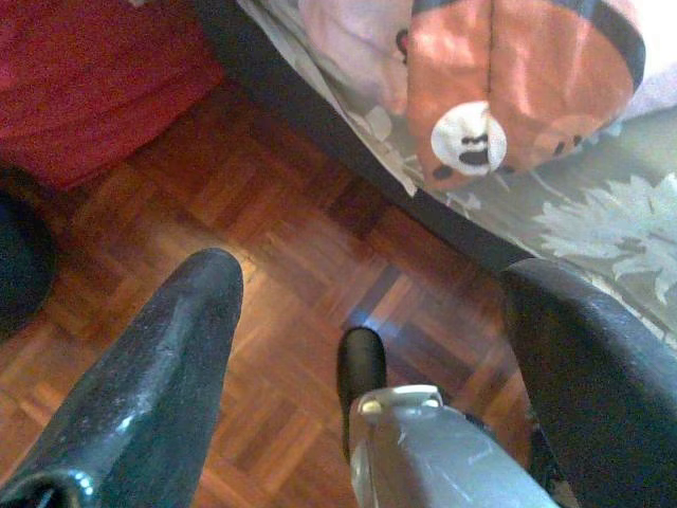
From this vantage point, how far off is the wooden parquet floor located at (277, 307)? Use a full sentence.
The distance between the lens and the wooden parquet floor located at (277, 307) is 64.4 centimeters.
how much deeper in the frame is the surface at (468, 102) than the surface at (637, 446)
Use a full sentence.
The depth gap between the surface at (637, 446) and the farther surface at (468, 102) is 18.4 centimeters.
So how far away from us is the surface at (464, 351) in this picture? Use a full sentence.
In this image, the depth of the surface at (464, 351) is roughly 64.3 centimeters.
